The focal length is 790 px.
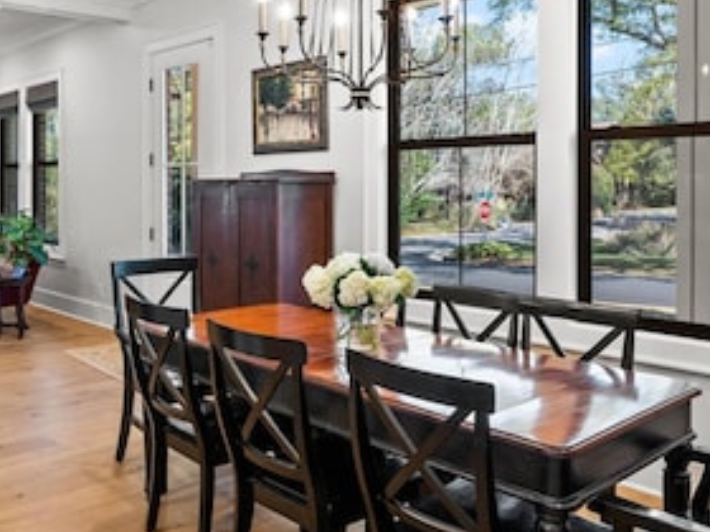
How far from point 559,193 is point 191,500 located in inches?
82.2

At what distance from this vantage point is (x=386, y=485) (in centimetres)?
211

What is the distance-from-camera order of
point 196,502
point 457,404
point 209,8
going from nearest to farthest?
point 457,404 < point 196,502 < point 209,8

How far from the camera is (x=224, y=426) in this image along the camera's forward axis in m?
2.45

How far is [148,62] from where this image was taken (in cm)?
619

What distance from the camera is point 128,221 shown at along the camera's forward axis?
655 cm

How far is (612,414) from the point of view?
2.10 m

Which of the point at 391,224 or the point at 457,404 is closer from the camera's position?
the point at 457,404

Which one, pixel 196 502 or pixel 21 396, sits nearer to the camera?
pixel 196 502

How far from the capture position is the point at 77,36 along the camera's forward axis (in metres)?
7.08

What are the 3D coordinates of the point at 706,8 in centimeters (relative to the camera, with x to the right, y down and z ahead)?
(142, -106, 329)

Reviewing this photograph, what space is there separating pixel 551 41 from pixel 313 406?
2.14 m

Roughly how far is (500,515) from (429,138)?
2.48 metres

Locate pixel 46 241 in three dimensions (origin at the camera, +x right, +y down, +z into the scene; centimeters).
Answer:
(-314, -25, 776)

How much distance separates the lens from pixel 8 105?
838cm

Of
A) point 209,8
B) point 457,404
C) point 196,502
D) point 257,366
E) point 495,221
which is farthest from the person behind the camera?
point 209,8

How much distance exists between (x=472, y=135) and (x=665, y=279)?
1154 millimetres

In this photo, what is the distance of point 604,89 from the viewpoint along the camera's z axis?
355 centimetres

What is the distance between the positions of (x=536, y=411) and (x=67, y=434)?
9.20ft

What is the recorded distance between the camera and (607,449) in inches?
78.2

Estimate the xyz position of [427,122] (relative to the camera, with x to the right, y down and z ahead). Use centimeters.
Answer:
(38, -78, 426)

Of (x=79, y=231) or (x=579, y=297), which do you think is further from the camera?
(x=79, y=231)

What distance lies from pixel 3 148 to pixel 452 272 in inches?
261
